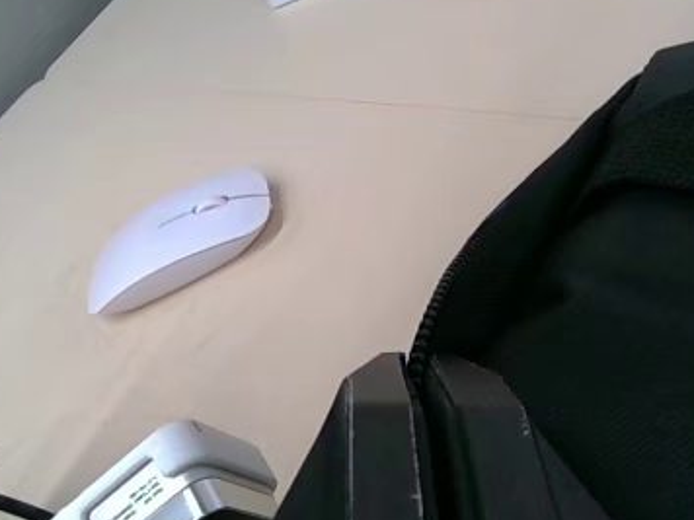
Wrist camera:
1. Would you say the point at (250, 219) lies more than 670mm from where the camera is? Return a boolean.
false
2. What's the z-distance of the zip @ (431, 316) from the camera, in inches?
approx. 3.9in
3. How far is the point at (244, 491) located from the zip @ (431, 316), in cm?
approx. 10.4cm
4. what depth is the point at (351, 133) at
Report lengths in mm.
approx. 386mm
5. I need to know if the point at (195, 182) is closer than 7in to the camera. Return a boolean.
false
